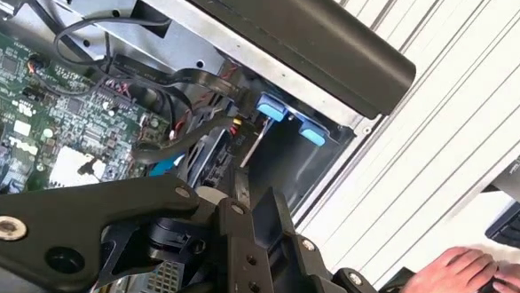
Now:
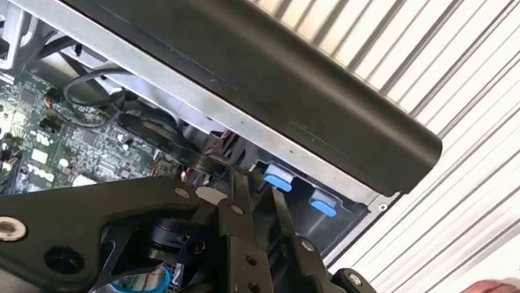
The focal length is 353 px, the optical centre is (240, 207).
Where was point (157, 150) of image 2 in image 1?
[143, 116]
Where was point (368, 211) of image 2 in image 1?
[354, 136]
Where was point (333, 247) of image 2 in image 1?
[323, 176]
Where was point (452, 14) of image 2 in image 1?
out of view
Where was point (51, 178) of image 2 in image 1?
[34, 152]
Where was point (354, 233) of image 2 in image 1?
[342, 160]
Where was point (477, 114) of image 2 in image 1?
[440, 73]
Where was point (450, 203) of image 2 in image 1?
[421, 162]
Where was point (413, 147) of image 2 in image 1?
[392, 69]
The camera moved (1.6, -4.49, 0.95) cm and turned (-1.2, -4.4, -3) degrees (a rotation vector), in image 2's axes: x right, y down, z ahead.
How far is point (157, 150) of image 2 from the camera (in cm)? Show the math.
Same point in image 1: (143, 116)
Lens distortion: small
With the camera's turn undone = (143, 116) rotated by (1.2, 4.4, 3) degrees = (176, 106)
Parallax in y = 106 − 150 = -44 px
Pixels from centre = 106 − 207 = -101 px
Depth = (focal length × move down − pixels from centre × move ahead) / parallax = (353 × (-4.49) − (-101) × 0.95) / (-44) = (-1584.97 − (-95.95)) / (-44) = -1489.02 / (-44) = 33.8 cm
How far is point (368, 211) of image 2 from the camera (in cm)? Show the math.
Same point in image 1: (354, 136)
Lens distortion: small
With the camera's turn undone = (354, 136) rotated by (1.2, 4.4, 3) degrees = (389, 133)
Parallax in y = 133 − 211 = -78 px
Pixels from centre = 133 − 207 = -74 px
Depth = (focal length × move down − pixels from centre × move ahead) / parallax = (353 × (-4.49) − (-74) × 0.95) / (-78) = (-1584.97 − (-70.3)) / (-78) = -1514.67 / (-78) = 19.4 cm
